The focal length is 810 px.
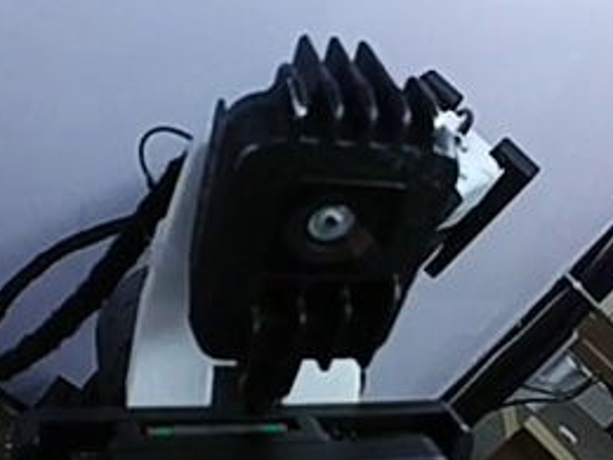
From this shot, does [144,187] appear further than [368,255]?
Yes

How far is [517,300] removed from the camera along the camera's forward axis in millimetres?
679

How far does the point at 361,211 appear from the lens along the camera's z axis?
5.11 inches

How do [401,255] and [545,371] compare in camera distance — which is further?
[545,371]

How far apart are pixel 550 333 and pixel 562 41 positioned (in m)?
0.25

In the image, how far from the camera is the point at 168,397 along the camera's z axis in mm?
199

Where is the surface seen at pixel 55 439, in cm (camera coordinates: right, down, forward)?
(-5.2, 4.3, 15.8)

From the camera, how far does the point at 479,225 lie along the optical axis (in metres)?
0.49

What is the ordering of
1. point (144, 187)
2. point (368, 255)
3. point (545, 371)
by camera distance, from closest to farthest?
point (368, 255) < point (144, 187) < point (545, 371)

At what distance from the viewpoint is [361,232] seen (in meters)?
0.13

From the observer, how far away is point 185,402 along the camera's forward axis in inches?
7.78

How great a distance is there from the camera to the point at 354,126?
11.9cm

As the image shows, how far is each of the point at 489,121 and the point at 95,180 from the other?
1.027ft

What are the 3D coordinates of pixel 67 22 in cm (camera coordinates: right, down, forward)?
(-18.1, -15.8, 58.4)

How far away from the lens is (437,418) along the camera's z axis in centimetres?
18.6

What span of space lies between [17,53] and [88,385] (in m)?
0.28

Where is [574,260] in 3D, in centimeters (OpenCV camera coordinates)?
(22.9, 2.5, 66.9)

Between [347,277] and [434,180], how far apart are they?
0.03 meters

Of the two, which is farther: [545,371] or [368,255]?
[545,371]

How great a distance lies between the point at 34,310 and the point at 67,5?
0.25 m

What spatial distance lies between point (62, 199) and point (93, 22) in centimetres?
14.2

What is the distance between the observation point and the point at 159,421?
16.8cm

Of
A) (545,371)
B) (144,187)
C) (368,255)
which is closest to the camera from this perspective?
(368,255)
